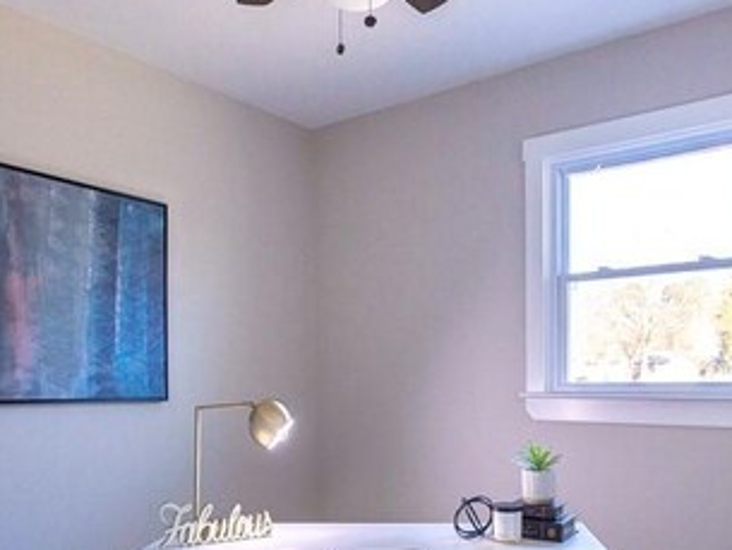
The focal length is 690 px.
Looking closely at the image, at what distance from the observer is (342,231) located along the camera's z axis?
3.78 m

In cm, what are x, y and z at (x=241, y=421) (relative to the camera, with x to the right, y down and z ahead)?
(-61, 73, 333)

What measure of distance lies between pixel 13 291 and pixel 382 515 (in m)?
1.98

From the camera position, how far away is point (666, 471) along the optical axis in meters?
2.61

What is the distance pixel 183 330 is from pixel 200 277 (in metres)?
0.27

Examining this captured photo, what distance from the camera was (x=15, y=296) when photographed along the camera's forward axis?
8.24ft

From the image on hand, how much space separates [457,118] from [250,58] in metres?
0.97

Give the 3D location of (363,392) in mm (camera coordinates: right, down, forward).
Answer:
(-10, 632, 3574)

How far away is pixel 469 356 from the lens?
322cm

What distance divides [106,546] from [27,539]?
0.34 meters

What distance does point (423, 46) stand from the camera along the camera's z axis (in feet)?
9.85

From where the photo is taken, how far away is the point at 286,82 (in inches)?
132

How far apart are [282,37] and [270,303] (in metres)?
1.27

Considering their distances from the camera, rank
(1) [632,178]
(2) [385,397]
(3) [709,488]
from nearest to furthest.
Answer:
(3) [709,488] → (1) [632,178] → (2) [385,397]

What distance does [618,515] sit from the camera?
269 cm

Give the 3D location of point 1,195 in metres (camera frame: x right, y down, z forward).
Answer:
(-1.28, -0.26, 2.53)

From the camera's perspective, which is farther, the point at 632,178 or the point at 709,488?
the point at 632,178

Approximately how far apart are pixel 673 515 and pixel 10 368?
2.55 m

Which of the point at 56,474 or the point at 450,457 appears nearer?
the point at 56,474

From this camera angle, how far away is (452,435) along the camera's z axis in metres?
3.22

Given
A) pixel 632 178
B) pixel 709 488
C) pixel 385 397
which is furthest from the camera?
pixel 385 397

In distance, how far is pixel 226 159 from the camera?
3461 millimetres

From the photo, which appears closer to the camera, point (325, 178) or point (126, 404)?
point (126, 404)
